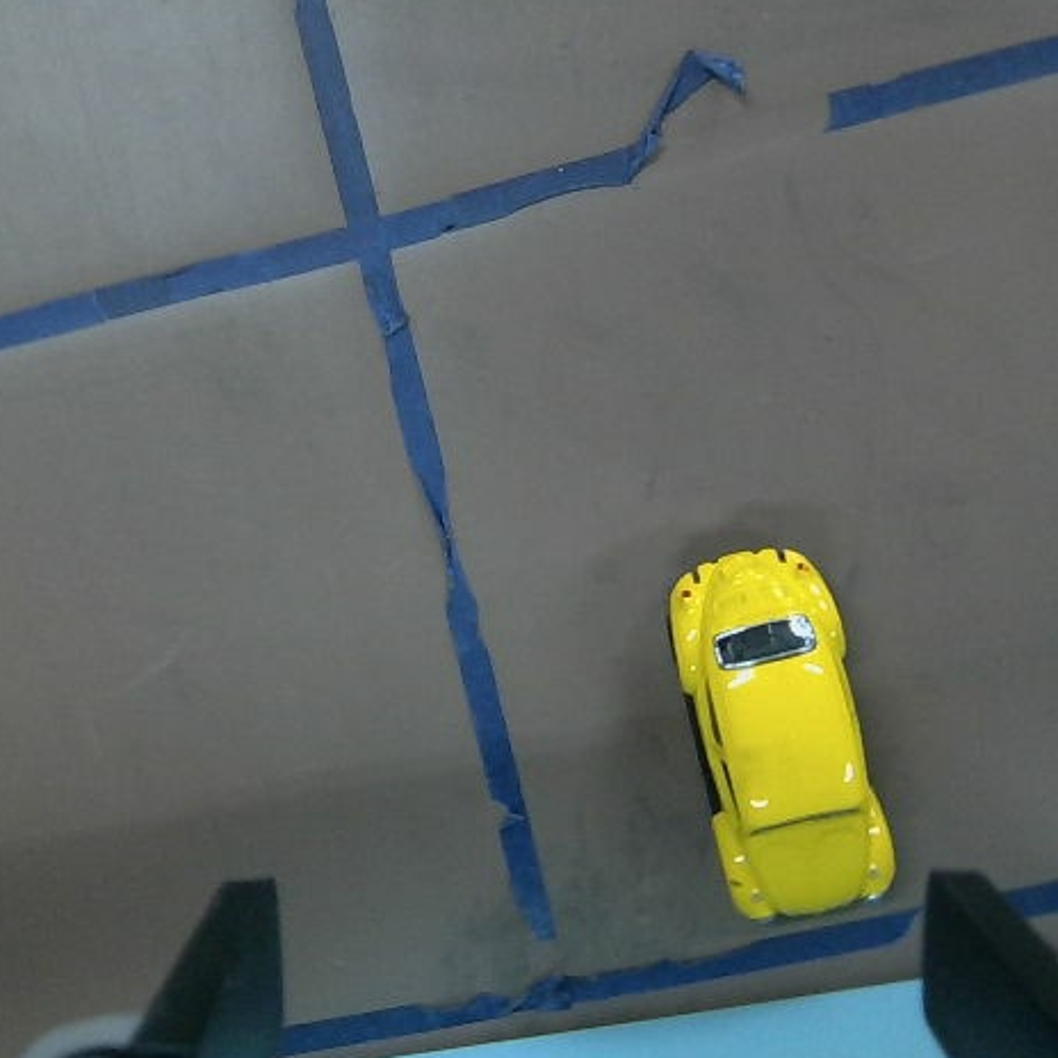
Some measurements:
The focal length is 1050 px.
Can you tell how far the yellow beetle car is from the camera (inches)? 11.2
How long does the yellow beetle car measure from end to end (inches)? 4.1
Jaw opening for the yellow beetle car (inches)? 1.7
